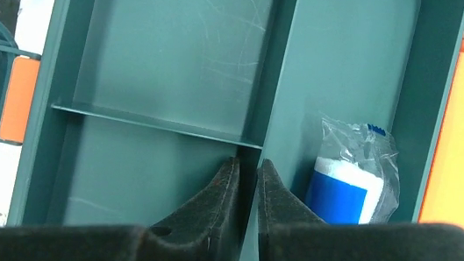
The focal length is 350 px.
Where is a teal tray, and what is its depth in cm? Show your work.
Pixel: (212, 28)
Endpoints: (41, 66), (453, 66)
Apparent size = 453 − 41 = 412 px
True size ≈ 15.9 cm
Distance from the camera = focal length × true size / apparent size = 350 × 15.9 / 412 = 13.5 cm
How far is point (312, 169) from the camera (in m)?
0.16
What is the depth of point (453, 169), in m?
0.21
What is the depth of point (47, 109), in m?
0.11
